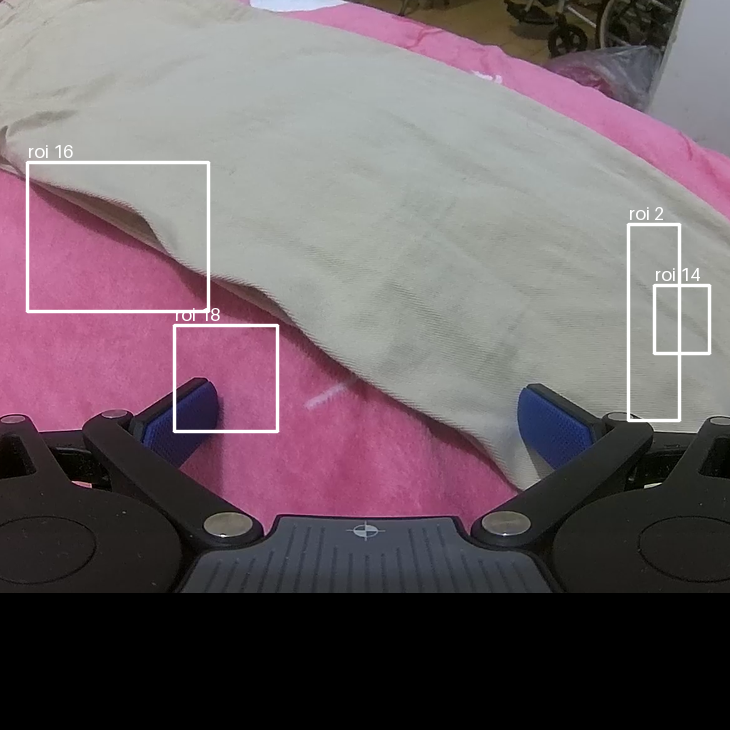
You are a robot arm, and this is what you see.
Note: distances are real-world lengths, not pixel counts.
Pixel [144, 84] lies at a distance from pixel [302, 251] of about 18.4 cm.
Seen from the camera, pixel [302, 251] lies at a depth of 17.0 cm.
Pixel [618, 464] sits 7.7 cm from the camera.
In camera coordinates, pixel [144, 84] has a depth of 25.1 cm.
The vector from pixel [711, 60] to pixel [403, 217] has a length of 117.3 cm.
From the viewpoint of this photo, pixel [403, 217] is 18.3 cm away.
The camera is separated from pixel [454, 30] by 163.1 cm.
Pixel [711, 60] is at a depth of 80.4 cm.
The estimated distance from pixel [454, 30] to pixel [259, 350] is 186.8 cm.
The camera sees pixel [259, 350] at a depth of 15.7 cm.
